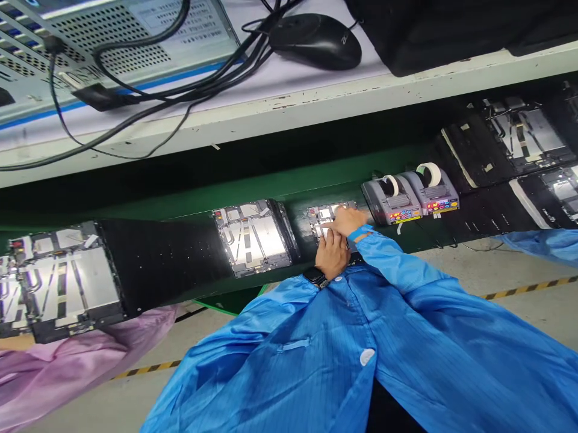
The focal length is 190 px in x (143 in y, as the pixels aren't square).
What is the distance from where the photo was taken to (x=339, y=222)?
0.437 m

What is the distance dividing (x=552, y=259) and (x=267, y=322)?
1.233 meters

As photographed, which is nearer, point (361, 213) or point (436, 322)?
point (436, 322)

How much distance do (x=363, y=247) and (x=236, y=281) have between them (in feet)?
1.582

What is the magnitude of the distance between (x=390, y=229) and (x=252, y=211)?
0.453 metres

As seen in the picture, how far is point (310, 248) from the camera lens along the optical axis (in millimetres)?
667

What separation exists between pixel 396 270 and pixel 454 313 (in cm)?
12.1

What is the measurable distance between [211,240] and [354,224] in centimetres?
51.7

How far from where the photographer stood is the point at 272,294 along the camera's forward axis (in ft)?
1.323

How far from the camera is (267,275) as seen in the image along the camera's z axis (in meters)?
0.691

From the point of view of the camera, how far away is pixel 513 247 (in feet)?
2.673

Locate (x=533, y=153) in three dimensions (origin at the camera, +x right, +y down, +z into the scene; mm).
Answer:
(535, -187, 319)

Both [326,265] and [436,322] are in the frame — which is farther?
[326,265]

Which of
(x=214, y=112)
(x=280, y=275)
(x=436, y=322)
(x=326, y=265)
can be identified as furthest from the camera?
(x=280, y=275)

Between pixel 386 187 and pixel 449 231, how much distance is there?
0.305m

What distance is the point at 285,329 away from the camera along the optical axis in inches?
11.86

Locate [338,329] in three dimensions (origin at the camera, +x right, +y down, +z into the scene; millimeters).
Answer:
(64, 194, 234)

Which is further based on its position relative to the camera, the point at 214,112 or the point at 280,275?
the point at 280,275

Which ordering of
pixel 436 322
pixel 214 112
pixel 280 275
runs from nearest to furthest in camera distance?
pixel 436 322
pixel 214 112
pixel 280 275

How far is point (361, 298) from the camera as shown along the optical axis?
0.993 ft

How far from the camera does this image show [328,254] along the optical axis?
0.465m

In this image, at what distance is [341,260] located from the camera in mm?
454

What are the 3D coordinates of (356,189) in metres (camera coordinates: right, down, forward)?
(0.248, -0.132, 0.656)
